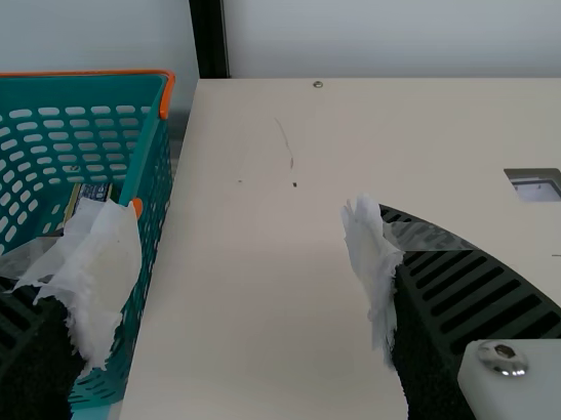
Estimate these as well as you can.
> What's the depth to the teal basket at pixel (154,208), in inches? Answer in a sentence.
It's roughly 14.2 inches from the lens.
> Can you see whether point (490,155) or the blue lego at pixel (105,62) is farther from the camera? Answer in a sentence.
I can't see the blue lego here.
